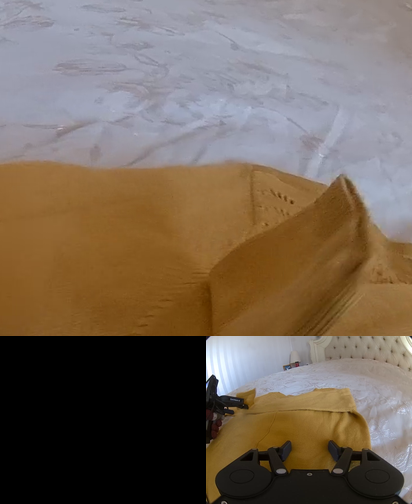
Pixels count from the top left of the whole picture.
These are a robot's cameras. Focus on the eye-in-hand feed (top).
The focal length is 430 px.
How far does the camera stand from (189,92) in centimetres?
35.4

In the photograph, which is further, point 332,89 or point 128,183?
point 332,89

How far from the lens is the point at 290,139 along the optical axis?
0.320m

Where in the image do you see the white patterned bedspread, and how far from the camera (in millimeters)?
(118, 55), 403 millimeters

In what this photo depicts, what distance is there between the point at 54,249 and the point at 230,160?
5.21 inches

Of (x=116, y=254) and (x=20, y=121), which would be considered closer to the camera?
(x=116, y=254)

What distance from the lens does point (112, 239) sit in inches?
7.51

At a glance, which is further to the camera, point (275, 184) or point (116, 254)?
point (275, 184)

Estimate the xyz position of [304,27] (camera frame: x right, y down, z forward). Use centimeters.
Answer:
(18.0, -24.9, 72.3)

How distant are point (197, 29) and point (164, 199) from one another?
0.374 meters

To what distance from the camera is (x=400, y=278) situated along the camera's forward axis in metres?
0.218

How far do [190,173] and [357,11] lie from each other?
82.1cm

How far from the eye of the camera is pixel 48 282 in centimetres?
16.3

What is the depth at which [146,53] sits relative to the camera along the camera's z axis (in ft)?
1.388

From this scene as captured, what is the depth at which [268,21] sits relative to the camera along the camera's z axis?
687 mm

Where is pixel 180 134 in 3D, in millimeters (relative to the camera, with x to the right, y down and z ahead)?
(-16, -22, 291)

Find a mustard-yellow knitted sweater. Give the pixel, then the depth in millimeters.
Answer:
(1, 259), 168 millimeters

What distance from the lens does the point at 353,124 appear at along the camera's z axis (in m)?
0.382

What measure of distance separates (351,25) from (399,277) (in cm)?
70.5
